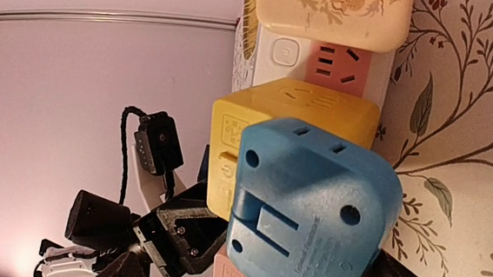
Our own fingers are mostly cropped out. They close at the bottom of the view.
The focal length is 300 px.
Q: What's the straight-line gap from fingertip to the blue plug at (318, 198), in cm?
A: 3.9 cm
